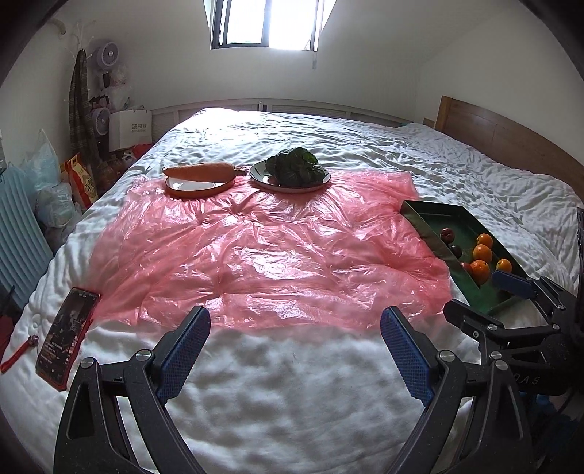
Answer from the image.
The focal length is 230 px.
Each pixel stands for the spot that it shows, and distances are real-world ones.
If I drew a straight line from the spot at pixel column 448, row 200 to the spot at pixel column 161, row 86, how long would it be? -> approx 228.9 cm
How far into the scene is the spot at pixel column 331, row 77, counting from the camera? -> Roughly 162.0 cm.
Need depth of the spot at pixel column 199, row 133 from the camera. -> It's roughly 84.9 cm from the lens.
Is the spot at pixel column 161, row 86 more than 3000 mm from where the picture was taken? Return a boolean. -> false
